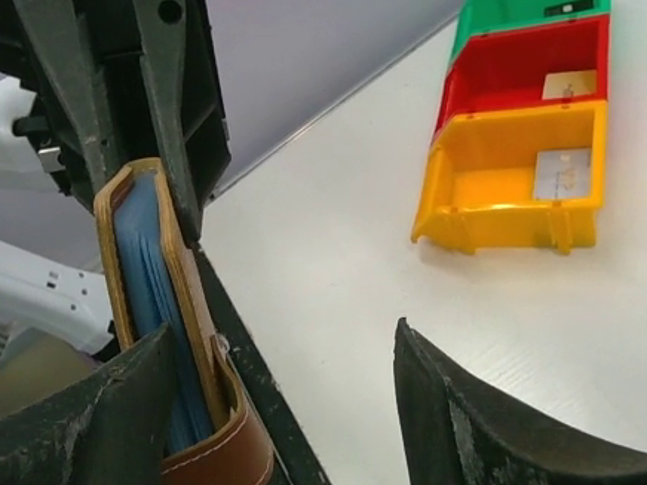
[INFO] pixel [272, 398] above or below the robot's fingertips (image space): below
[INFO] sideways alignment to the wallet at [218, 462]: 1.6cm to the left
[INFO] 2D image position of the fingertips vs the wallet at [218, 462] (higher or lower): higher
